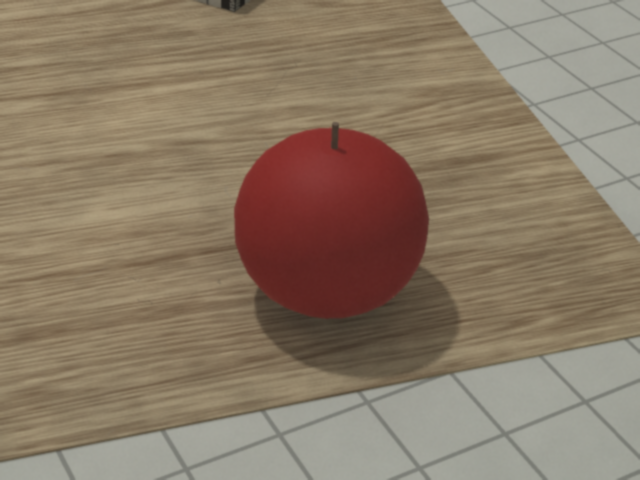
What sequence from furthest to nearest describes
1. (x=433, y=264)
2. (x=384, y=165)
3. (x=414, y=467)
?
(x=433, y=264) → (x=384, y=165) → (x=414, y=467)

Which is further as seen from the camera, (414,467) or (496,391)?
(496,391)

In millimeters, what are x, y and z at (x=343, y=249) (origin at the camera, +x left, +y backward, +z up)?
(-8, -446, -3)

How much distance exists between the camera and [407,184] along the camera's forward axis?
18.20 inches

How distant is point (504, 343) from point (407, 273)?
4.8 centimetres

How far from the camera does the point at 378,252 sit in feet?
1.48

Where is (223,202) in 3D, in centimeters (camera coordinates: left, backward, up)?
(4.1, -54.7, 1.6)

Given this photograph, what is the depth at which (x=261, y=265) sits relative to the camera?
46.0 centimetres

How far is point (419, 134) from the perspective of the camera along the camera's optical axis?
0.59 metres

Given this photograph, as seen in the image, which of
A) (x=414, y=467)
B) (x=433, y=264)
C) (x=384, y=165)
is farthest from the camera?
(x=433, y=264)

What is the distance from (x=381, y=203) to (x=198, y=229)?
4.29 inches

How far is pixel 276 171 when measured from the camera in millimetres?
458

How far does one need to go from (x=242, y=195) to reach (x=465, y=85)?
201mm

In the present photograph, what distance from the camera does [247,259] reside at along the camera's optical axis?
46.7cm

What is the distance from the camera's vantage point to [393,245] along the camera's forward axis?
17.85 inches

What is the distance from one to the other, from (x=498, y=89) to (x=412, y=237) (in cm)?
19.3

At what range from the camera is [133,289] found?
19.67 inches

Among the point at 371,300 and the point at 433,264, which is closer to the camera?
the point at 371,300

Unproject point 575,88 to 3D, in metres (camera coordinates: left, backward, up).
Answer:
(-0.127, -0.635, 0.075)

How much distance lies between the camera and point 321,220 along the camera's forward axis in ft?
1.46

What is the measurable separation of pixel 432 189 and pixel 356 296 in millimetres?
116

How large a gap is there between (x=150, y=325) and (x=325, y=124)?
0.523 feet
